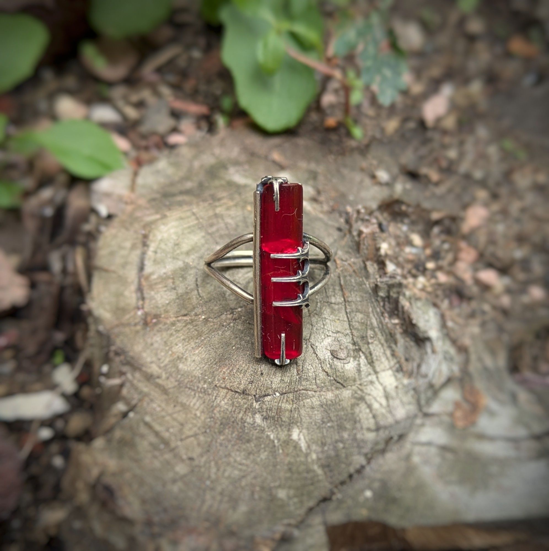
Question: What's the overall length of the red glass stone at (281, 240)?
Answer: I'd guess 2.9 cm.

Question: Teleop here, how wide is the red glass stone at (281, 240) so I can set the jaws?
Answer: roughly 0.6 cm

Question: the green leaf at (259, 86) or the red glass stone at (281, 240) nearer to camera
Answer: The red glass stone, I think.

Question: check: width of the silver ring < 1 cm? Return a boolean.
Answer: false

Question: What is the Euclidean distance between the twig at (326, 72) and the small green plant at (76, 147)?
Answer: Around 5.0 cm, point to point.

